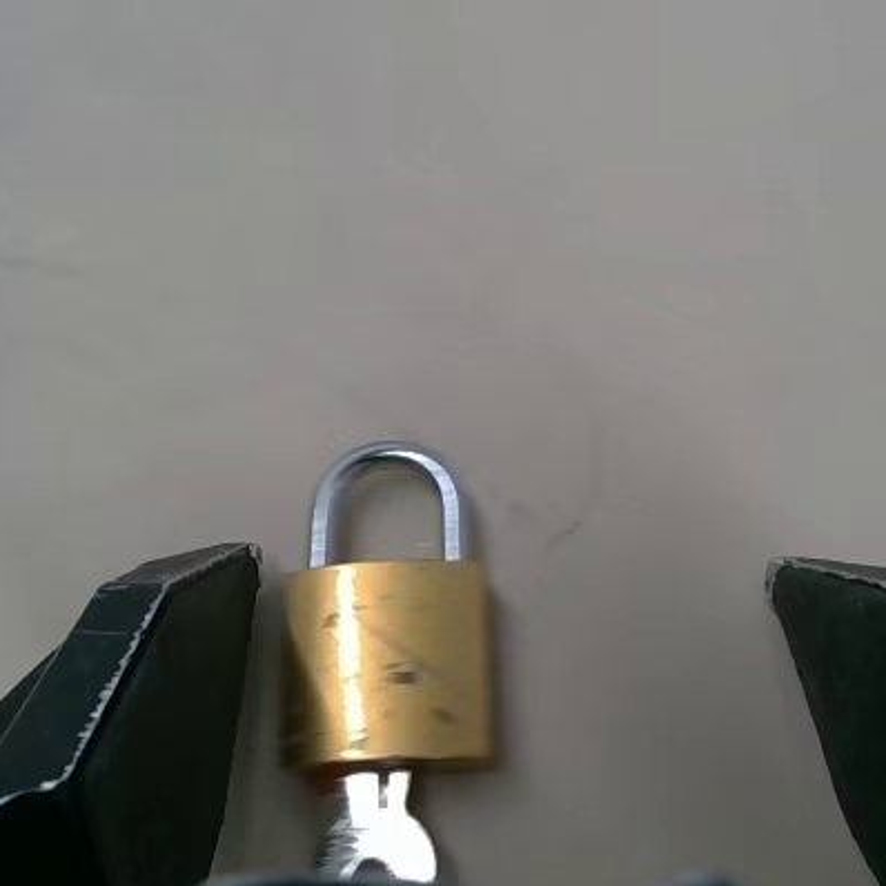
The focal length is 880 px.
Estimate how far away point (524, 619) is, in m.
0.104
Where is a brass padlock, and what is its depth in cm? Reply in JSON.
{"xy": [386, 633], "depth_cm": 9.3}
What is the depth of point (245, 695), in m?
0.100
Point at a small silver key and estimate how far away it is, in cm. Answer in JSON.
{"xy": [377, 835], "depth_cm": 9.1}
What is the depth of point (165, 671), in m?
0.071
